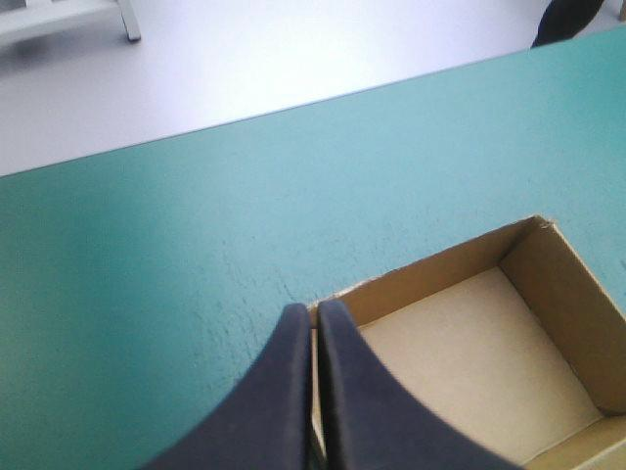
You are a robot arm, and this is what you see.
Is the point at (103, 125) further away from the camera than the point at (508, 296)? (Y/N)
Y.
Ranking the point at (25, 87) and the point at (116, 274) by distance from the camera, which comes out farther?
The point at (25, 87) is the more distant one.
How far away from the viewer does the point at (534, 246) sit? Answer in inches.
It's 19.2 inches away.
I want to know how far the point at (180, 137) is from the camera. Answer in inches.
24.5 inches from the camera.
